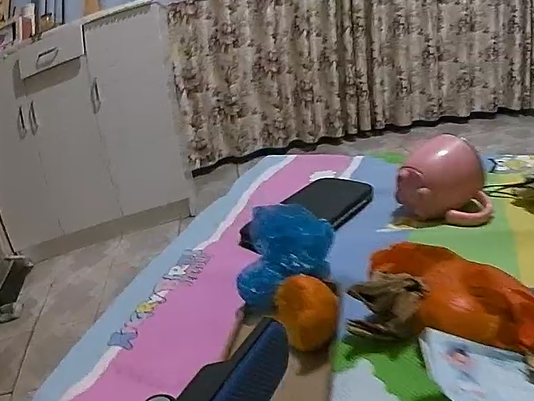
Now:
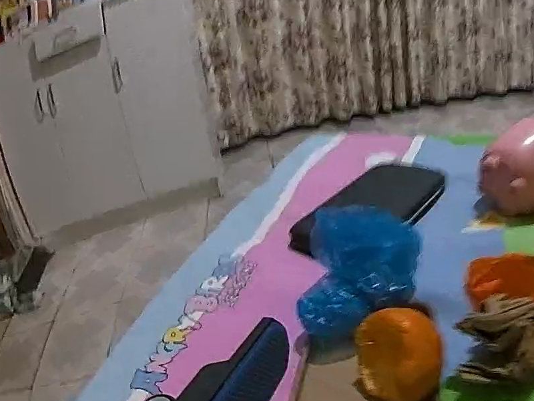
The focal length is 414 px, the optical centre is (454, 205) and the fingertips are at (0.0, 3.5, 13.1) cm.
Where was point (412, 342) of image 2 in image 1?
[309, 298]
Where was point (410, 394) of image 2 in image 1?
[308, 341]
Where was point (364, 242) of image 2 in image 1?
[286, 231]
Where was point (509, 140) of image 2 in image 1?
[421, 155]
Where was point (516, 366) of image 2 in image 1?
[391, 323]
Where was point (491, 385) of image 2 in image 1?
[375, 339]
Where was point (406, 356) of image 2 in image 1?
[304, 308]
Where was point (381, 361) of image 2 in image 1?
[290, 316]
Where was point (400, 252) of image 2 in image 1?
[316, 241]
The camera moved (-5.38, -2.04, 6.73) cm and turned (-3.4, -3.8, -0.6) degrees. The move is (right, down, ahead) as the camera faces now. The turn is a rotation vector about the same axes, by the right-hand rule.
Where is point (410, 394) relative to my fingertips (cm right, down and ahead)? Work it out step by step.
Same point in image 1: (308, 341)
Lens distortion: noticeable, but triangulation still works here
Corrected for the turn = (308, 341) rotated by (3.4, 3.8, 0.6) degrees = (339, 310)
Shift in y = 310 - 394 = -84 px
Pixels from centre = 310 - 205 = 105 px
Depth = (focal length * move down - pixels from centre * move ahead) / shift = (414 * (-2.04) - 105 * 6.73) / (-84) = (-844.56 - 706.65) / (-84) = -1551.21 / (-84) = 18.5 cm
Right of the camera ~ -2.1 cm
Down from the camera ~ 9.2 cm
Offset = (right, down, depth) - fingertips = (-2.1, 9.2, 18.5) - (0.0, 3.5, 13.1) = (-2.1, 5.7, 5.4) cm
Is that point where the fingertips would close? no
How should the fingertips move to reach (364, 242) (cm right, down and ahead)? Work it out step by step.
Same point in image 1: (286, 231)
Lens distortion: too large to triangulate
Depth ~ 23.5 cm
Right of the camera = (x - centre x) * depth / focal length = (364 - 454) * 23.5 / 414 = -5.1 cm
Down from the camera = (y - centre y) * depth / focal length = (242 - 205) * 23.5 / 414 = 2.1 cm
Offset = (right, down, depth) - fingertips = (-5.1, 2.1, 23.5) - (0.0, 3.5, 13.1) = (-5.1, -1.4, 10.4) cm
Is that point where the fingertips would close? no
